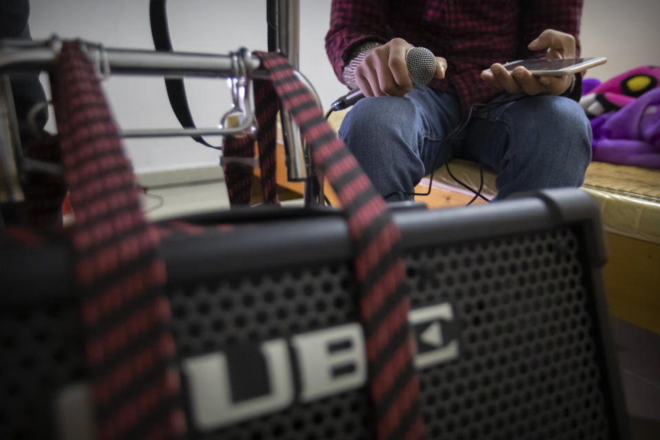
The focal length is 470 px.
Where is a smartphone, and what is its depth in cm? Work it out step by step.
Position in the image: (555, 66)
Edge pixels: (484, 70), (606, 60)
Size in the image = √((606 − 484)² + (70 − 60)²) = 122 px
True size ≈ 16.1 cm
Depth = focal length × true size ÷ size in the image = 470 × 16.1 ÷ 122 = 62.0 cm
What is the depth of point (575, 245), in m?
0.340
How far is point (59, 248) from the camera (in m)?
0.249
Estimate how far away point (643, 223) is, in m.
0.783
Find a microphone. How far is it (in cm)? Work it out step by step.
Position in the image: (415, 69)
Edge pixels: (331, 108), (434, 57)
Size in the image = √((434 − 331)² + (108 − 57)²) = 115 px
True size ≈ 13.7 cm
Depth = focal length × true size ÷ size in the image = 470 × 13.7 ÷ 115 = 56.0 cm
